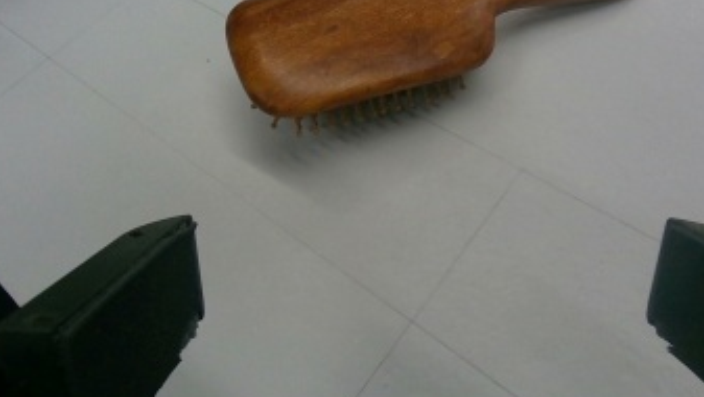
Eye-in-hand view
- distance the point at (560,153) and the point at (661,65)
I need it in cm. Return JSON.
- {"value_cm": 8.0}
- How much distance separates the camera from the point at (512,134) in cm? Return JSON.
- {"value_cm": 23.1}
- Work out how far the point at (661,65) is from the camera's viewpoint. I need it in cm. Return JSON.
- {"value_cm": 23.4}
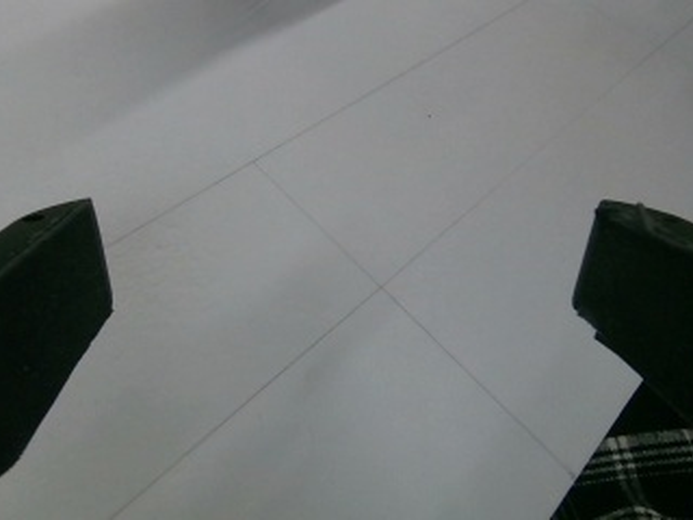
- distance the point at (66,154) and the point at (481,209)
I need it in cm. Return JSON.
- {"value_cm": 21.2}
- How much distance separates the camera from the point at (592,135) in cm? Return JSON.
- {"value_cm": 29.8}
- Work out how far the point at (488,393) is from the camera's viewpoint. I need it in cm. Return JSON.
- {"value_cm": 20.2}
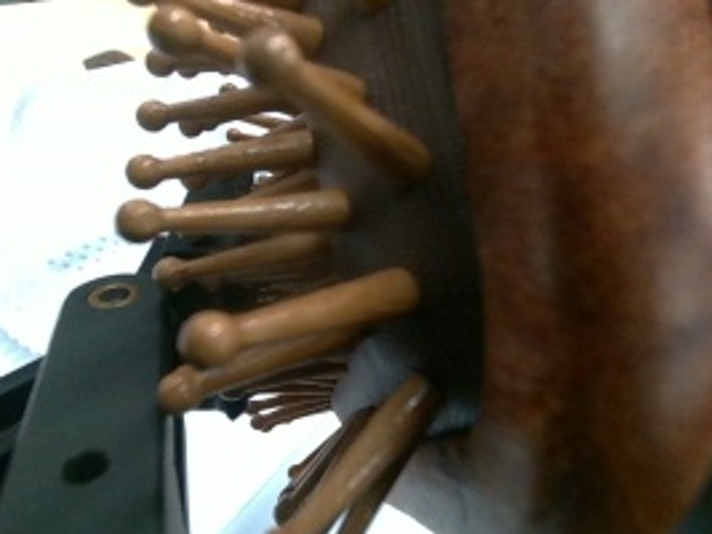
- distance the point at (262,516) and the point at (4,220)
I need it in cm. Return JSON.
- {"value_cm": 21.8}
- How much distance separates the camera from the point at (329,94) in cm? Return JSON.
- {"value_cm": 6.5}
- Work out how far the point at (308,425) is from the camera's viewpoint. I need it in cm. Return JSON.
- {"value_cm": 34.6}
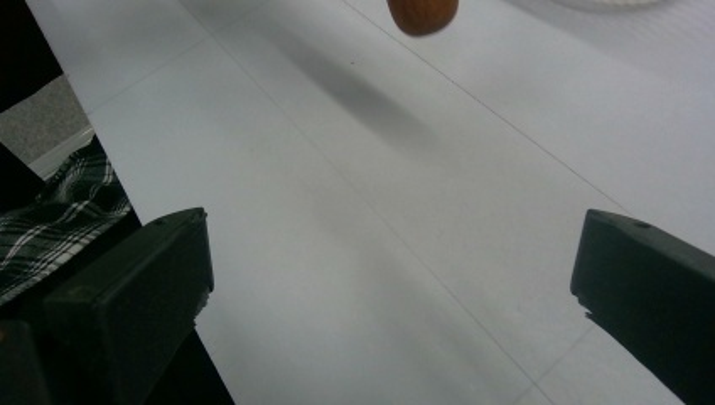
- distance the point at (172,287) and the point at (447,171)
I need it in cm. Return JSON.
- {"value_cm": 16.0}
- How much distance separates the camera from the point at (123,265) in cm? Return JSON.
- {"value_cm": 6.2}
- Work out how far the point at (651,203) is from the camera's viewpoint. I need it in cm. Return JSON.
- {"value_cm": 17.8}
